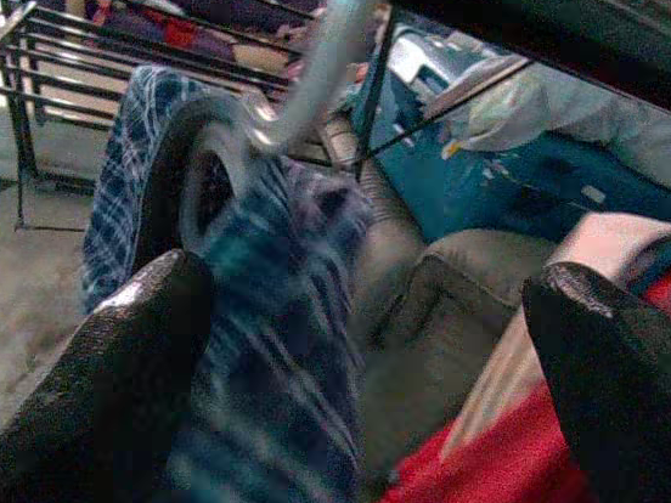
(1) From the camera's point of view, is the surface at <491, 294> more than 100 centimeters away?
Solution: Nope
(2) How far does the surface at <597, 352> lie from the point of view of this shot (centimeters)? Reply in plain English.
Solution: The distance between the lens and the surface at <597, 352> is 7.5 centimeters.
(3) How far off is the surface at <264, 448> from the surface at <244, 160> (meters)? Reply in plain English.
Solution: The distance from the surface at <244, 160> to the surface at <264, 448> is 0.063 meters.
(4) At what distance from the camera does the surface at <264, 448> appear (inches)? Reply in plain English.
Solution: The distance between the lens and the surface at <264, 448> is 4.0 inches.
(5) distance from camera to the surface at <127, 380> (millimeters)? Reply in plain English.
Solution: The surface at <127, 380> sits 64 millimeters from the camera.
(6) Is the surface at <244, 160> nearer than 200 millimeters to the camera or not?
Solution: Yep
